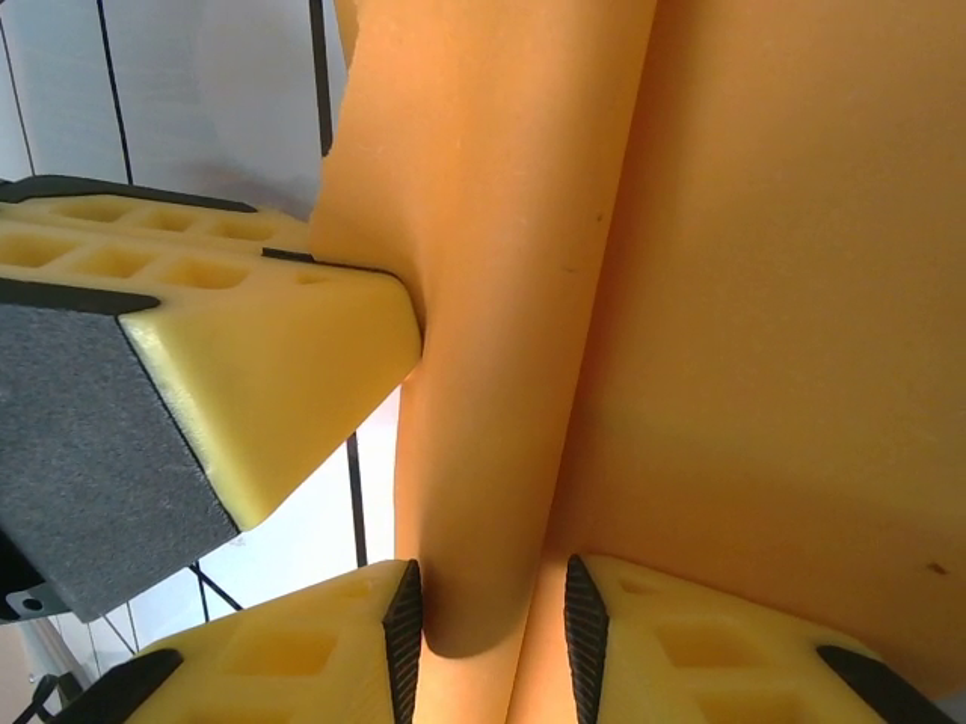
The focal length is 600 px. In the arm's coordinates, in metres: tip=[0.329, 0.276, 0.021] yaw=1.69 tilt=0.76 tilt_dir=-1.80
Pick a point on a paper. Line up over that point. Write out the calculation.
Paper: at (755, 302)
Going straight down, the gripper lands at: (495, 588)
Error right in the picture: about 0.033 m
Error up in the picture: about 0.046 m
Picture right, in the arm's axes = (cos(yaw), sin(yaw)) = (cos(1.69), sin(1.69)) = (-0.119, 0.993)
Picture up, in the arm's axes = (-sin(yaw), cos(yaw)) = (-0.993, -0.119)
Move = error right * picture right + error up * picture up = 0.033 * (-0.119, 0.993) + 0.046 * (-0.993, -0.119) = (-0.050, 0.027) m
New position = tip + move = (0.329, 0.276) + (-0.050, 0.027) = (0.279, 0.303) m
Length of the move = sqrt((-0.050)^2 + 0.027^2) = 0.057 m
Lined up before the move (within 0.02 m)? 0.057 >= 0.02, so no
